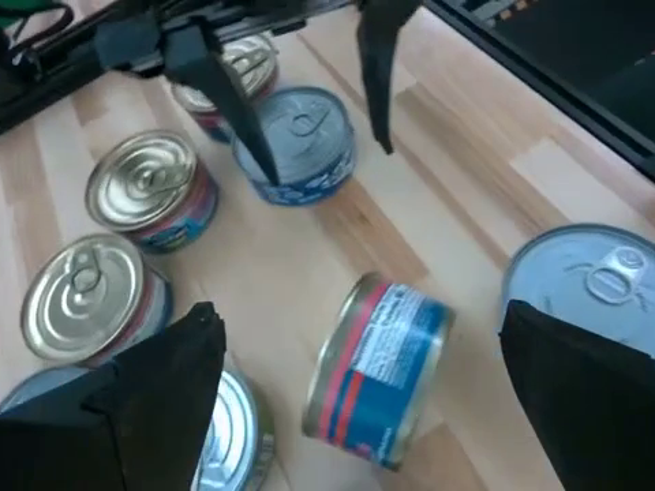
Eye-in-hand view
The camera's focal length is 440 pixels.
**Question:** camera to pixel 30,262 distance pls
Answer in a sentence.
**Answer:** That's 34.9 cm.

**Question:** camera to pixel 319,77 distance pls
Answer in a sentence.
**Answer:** That's 37.0 cm.

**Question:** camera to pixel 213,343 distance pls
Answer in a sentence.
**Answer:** That's 9.4 cm.

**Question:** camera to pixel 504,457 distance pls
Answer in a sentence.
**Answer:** That's 22.0 cm.

